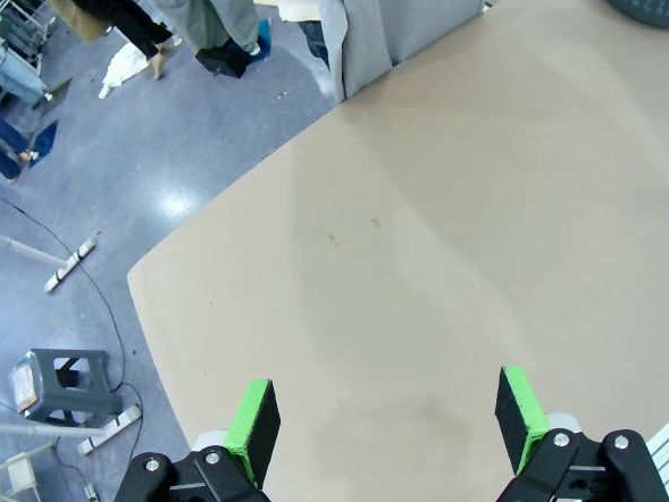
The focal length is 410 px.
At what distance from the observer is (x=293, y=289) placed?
50.6 cm

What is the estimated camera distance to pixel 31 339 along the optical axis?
1.97 meters

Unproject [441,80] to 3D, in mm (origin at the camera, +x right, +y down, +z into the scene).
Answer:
(148, -238, 524)

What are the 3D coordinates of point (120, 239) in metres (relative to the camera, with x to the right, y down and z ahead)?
(-1.075, -0.059, 1.875)

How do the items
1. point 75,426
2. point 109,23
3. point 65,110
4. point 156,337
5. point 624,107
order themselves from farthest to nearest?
point 65,110, point 109,23, point 75,426, point 156,337, point 624,107

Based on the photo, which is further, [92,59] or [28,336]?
[92,59]

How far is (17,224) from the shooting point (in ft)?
7.76

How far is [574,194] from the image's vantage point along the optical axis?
16.58 inches

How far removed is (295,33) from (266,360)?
188.6cm

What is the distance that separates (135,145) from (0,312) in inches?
63.61

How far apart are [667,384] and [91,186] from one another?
2.57 m

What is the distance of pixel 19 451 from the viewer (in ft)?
5.86

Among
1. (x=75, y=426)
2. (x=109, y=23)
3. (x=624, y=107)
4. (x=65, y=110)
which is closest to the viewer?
(x=624, y=107)

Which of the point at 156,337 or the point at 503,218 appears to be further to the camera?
the point at 156,337

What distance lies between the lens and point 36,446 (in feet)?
5.72

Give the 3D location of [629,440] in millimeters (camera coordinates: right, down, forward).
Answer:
(74, 48, 76)

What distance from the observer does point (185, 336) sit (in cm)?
54.0

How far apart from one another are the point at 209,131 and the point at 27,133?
2241mm

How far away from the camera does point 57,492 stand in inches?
62.77

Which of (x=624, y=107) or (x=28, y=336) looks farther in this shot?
(x=28, y=336)

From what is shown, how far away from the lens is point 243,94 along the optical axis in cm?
187.1

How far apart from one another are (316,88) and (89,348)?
166.7cm

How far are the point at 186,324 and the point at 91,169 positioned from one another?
83.72 inches
